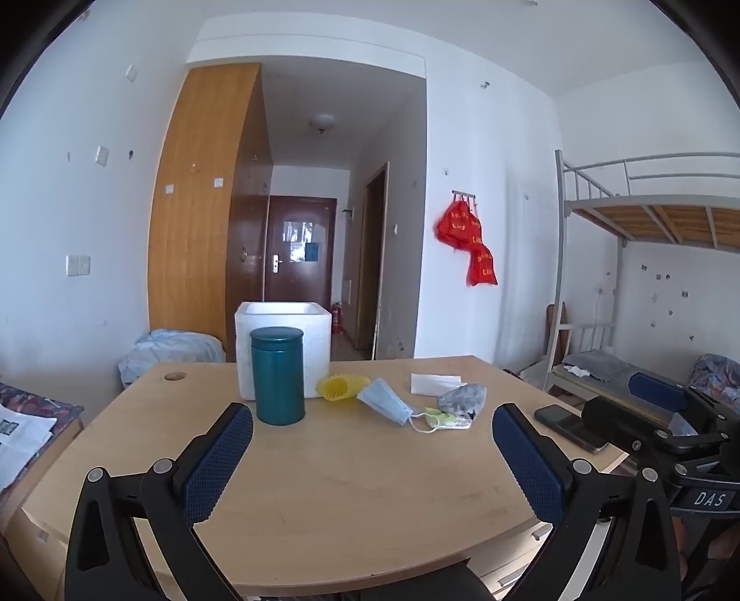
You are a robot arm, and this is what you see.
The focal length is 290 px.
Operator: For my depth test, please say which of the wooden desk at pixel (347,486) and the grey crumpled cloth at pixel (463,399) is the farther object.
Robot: The grey crumpled cloth.
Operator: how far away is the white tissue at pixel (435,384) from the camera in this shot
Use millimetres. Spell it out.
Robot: Six hundred twelve millimetres.
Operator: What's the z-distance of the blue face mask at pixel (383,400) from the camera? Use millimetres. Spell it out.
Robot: Four hundred forty-four millimetres.
